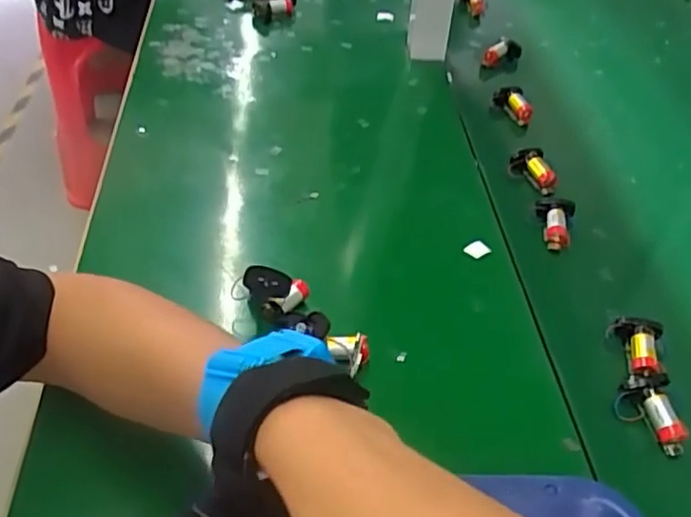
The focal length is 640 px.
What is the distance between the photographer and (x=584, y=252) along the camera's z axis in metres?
0.547

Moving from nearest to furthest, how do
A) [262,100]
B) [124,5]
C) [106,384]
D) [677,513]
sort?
[106,384]
[677,513]
[262,100]
[124,5]

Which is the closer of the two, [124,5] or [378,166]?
[378,166]

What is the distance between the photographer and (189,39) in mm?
728

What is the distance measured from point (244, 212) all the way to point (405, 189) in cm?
15.0

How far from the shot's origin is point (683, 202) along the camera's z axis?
1.949ft

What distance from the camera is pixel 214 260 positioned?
49.9 centimetres

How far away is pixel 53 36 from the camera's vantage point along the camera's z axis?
1.278 metres

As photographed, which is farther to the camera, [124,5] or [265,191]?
[124,5]

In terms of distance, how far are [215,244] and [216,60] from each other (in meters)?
0.289

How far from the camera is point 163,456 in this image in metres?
0.373

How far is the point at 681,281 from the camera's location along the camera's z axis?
0.524 meters

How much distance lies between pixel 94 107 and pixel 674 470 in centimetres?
181.4

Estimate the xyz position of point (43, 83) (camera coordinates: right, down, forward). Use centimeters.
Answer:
(-89.6, -52.1, 190.5)

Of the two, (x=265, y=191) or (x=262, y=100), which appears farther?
(x=262, y=100)

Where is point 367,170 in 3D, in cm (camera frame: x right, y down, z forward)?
(2.1, -8.2, 59.7)

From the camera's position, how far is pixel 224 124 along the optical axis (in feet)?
2.013

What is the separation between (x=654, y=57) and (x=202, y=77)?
1.859 ft

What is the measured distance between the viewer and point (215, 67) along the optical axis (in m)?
0.695

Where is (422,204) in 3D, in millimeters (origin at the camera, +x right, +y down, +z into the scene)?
(67, -47, 565)

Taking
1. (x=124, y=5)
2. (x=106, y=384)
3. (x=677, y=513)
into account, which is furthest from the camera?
(x=124, y=5)

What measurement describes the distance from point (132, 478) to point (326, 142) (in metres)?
0.369

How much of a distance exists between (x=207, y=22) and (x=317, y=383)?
24.96 inches
